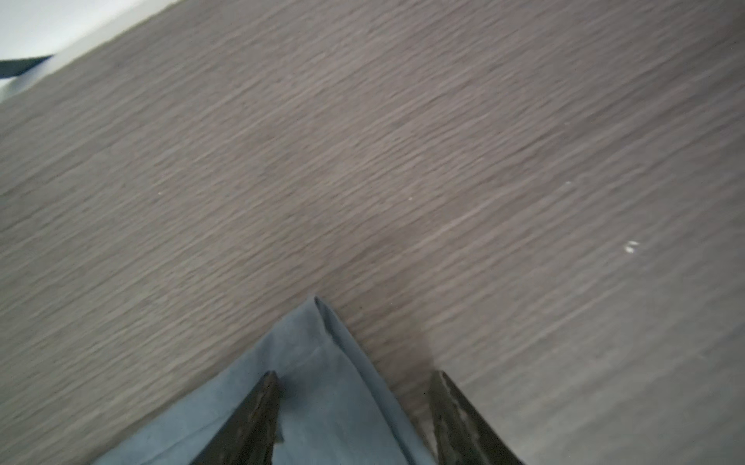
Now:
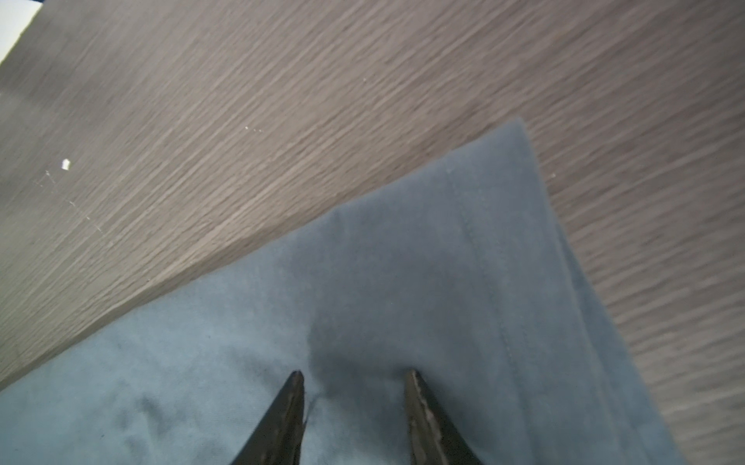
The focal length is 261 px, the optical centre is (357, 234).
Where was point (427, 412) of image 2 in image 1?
on the gripper
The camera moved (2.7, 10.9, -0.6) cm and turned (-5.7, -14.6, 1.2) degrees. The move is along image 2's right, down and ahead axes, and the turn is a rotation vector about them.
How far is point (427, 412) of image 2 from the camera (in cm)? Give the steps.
Same point in image 1: it moves with the camera, so can't triangulate
Depth by eye ≈ 7.1 cm
